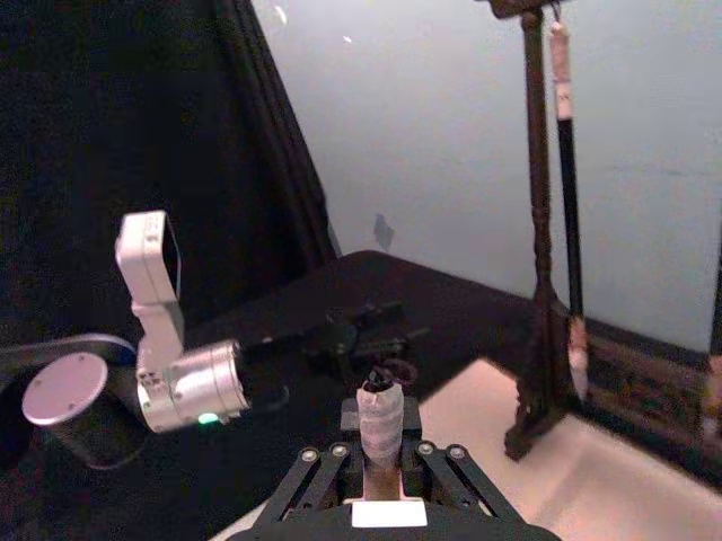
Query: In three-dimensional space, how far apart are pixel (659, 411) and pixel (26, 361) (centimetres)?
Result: 46.7 centimetres.
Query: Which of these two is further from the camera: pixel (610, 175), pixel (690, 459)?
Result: Pixel (610, 175).
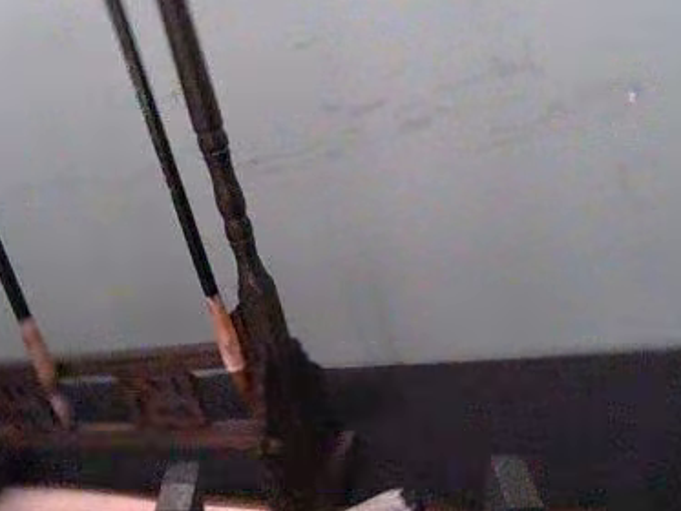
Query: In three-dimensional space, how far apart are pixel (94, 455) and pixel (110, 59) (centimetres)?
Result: 27.9 centimetres.
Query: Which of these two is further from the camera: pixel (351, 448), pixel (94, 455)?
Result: Pixel (94, 455).
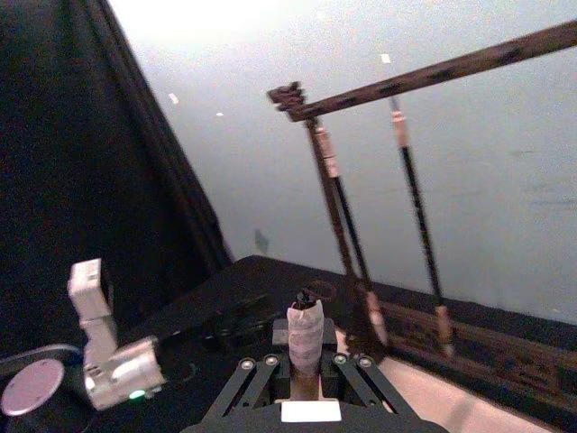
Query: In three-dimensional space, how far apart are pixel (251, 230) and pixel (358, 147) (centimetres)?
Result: 45.1 centimetres.
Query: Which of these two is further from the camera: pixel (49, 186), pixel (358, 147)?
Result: Pixel (49, 186).
